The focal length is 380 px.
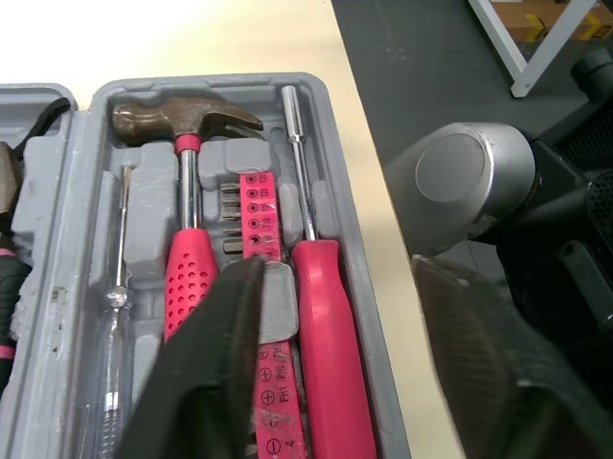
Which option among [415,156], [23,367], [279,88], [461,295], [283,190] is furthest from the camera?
[415,156]

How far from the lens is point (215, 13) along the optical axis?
247mm

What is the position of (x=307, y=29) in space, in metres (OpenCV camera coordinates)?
(0.000, -0.135, 0.246)

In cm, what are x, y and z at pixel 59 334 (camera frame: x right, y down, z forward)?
(-8.9, 3.6, 13.4)

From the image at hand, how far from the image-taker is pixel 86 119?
0.178m

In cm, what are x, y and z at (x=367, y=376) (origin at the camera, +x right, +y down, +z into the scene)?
(2.2, 5.4, 14.1)

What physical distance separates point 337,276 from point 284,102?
0.096m

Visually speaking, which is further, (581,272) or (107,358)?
(581,272)

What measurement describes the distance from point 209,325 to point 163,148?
0.440 ft

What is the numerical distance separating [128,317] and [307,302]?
0.070 meters

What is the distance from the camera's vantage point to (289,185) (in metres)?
0.175

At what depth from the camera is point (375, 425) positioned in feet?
0.440

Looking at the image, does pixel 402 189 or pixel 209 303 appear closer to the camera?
pixel 209 303

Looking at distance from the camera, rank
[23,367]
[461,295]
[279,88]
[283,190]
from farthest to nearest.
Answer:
[279,88], [283,190], [23,367], [461,295]

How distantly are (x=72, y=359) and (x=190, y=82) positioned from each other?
0.137 metres

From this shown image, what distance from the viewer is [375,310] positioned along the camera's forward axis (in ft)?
0.487

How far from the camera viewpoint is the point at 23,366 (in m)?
0.130

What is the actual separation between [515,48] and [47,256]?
1.542 m

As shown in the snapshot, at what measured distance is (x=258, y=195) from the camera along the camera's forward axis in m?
0.169

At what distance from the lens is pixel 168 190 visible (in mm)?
167

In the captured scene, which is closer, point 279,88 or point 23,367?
point 23,367

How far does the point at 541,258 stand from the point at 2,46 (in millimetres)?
349

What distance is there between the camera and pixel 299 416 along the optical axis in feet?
0.443
